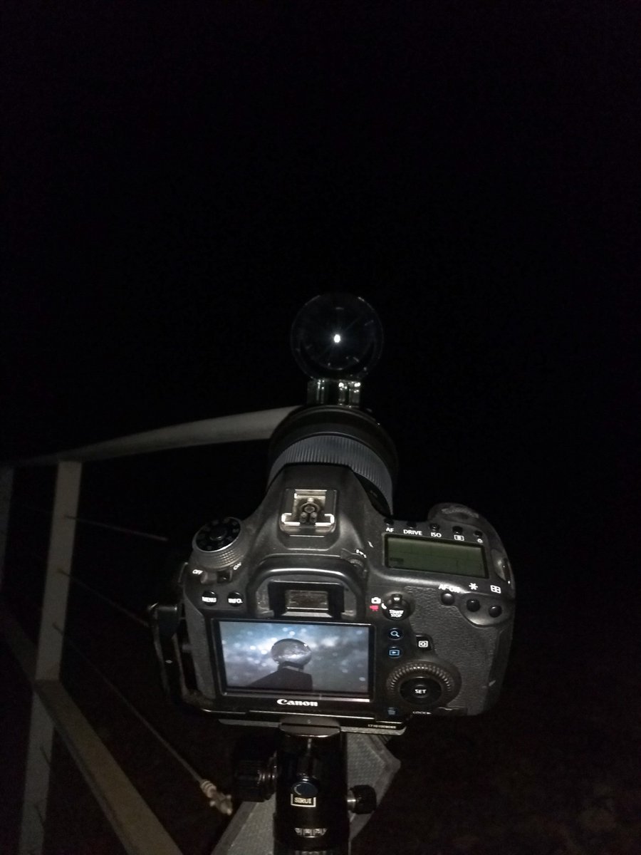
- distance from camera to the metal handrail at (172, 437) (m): 0.760
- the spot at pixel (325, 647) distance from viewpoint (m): 0.545
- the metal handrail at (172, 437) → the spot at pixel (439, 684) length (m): 0.375
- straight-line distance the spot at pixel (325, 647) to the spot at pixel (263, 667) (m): 0.054
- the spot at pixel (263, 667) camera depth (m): 0.560
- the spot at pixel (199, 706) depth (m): 0.584
